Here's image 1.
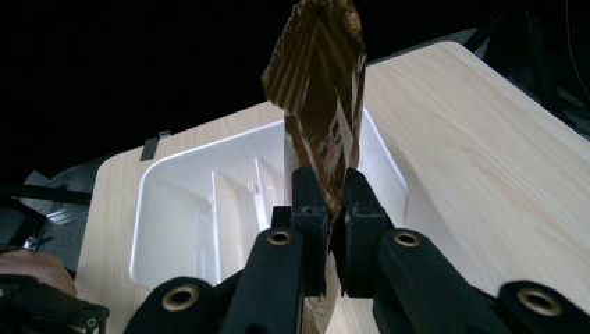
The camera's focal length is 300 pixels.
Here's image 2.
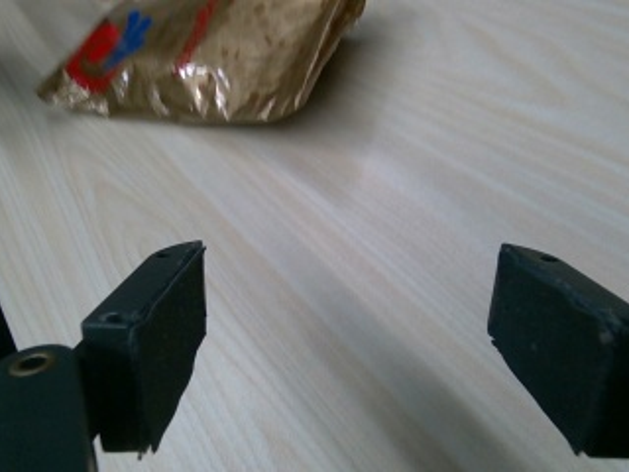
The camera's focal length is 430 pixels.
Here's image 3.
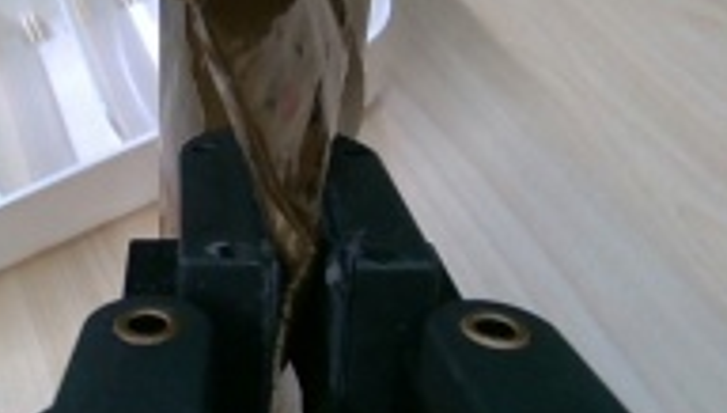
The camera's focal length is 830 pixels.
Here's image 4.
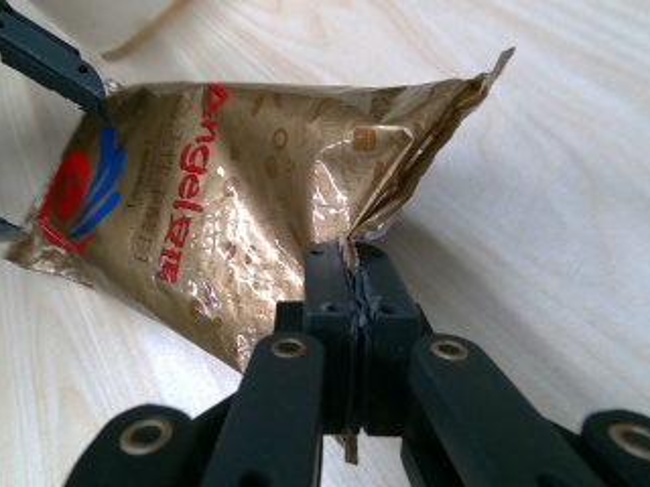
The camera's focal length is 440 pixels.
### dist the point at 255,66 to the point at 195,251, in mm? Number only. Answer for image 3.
21

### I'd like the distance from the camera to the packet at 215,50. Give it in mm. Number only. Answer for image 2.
206

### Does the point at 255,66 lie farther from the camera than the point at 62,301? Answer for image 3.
no

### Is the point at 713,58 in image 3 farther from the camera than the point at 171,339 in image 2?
yes

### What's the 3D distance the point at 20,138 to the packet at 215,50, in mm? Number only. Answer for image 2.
150

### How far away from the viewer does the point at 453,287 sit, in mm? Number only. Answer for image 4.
133

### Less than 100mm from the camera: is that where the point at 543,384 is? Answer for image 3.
yes

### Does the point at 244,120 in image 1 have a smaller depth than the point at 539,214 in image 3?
no

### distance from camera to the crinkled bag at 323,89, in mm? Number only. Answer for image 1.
86

